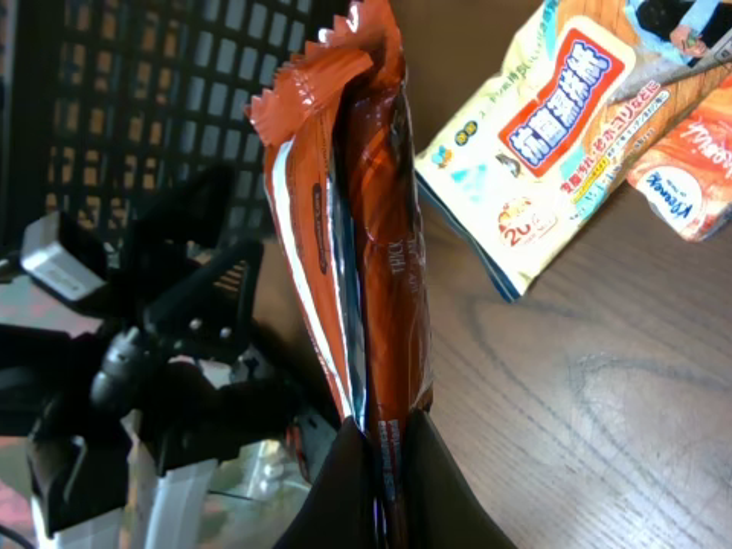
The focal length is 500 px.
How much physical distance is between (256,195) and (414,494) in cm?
45.9

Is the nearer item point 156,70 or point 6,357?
point 6,357

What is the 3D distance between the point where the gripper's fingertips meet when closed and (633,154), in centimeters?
25.0

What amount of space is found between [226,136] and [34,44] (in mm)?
160

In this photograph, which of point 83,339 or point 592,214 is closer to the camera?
point 592,214

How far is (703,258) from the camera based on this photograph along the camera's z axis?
0.272m

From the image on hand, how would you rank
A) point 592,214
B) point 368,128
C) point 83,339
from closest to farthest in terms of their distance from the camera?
point 368,128
point 592,214
point 83,339

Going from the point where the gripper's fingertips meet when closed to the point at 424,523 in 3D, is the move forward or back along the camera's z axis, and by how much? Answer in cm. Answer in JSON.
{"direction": "back", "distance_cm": 3.3}

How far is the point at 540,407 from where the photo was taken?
0.344 meters

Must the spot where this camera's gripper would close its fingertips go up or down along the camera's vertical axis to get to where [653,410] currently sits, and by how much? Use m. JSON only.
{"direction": "down", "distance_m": 0.048}

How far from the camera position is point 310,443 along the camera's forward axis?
1.608 feet

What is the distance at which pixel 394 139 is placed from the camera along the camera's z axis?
0.081 metres

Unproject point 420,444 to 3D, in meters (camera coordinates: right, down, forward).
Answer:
(0.009, 0.027, 0.079)

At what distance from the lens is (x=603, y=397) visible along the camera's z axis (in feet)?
1.027

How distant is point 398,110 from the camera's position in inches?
3.20

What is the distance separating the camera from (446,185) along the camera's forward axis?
0.359 meters

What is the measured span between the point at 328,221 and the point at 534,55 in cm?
27.9

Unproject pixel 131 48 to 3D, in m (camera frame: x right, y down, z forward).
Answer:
(-0.172, -0.166, 0.363)

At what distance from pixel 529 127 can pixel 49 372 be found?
1.163ft

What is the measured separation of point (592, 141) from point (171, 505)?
424 millimetres

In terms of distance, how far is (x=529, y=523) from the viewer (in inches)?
13.76

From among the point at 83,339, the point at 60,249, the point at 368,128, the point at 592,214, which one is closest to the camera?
the point at 368,128

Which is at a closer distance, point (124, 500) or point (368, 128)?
point (368, 128)

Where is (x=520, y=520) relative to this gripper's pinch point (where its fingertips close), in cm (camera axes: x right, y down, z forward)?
(11.0, 14.4, 26.0)

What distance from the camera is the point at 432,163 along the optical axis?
366 mm

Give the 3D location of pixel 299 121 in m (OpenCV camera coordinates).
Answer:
(-0.011, -0.027, 0.086)

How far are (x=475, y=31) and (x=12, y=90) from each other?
0.322 metres
